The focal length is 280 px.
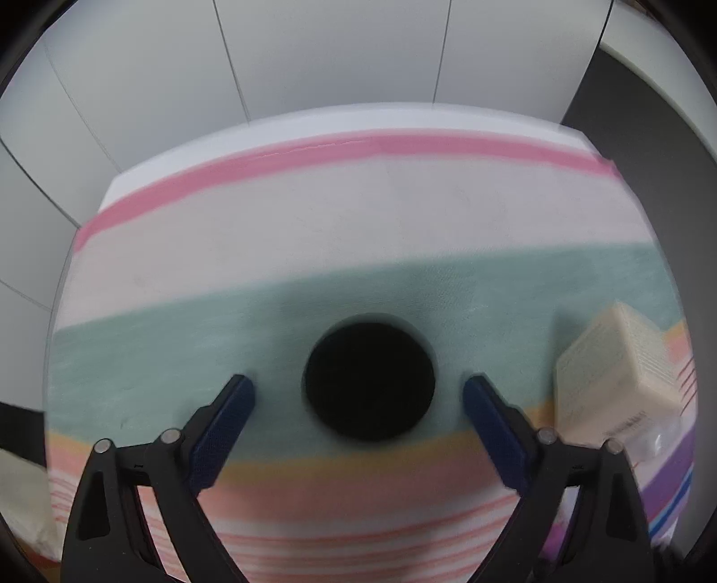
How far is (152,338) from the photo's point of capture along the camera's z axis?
123 mm

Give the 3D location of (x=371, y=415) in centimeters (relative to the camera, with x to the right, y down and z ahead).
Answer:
(0.6, 4.7, 11.0)

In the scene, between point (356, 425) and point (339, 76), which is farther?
point (339, 76)

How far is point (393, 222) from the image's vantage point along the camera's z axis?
0.482 ft

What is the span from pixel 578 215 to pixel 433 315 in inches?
6.26

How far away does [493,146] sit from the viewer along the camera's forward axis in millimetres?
178

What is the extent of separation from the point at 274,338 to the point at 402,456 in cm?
7.9

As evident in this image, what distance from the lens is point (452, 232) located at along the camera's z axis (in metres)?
0.145

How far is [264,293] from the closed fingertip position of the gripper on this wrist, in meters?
0.061

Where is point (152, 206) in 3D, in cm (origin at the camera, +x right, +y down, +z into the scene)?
(-15.6, -7.4, 15.9)

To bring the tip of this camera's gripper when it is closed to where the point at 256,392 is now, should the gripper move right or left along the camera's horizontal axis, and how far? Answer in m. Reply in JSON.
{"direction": "left", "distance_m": 0.045}

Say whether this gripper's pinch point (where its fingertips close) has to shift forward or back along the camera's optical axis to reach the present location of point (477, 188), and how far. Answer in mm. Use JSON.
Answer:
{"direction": "forward", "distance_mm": 28}

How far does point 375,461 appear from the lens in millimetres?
104

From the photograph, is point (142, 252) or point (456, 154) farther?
point (456, 154)

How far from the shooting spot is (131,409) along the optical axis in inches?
4.25

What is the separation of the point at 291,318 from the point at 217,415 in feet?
0.192

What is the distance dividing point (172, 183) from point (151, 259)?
7.2cm

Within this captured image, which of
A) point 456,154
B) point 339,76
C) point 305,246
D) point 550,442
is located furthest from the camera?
point 339,76

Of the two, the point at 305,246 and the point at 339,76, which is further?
the point at 339,76

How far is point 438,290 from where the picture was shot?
132 millimetres

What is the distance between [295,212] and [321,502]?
150 mm

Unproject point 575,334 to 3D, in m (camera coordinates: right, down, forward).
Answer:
(0.127, 0.018, 0.123)

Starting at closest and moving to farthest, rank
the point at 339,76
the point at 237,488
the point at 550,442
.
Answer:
the point at 550,442 → the point at 237,488 → the point at 339,76

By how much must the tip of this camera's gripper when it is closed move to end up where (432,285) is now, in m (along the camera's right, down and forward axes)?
(0.038, -0.044, 0.003)

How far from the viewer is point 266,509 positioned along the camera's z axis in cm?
9.5

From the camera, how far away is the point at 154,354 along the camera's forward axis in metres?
0.120
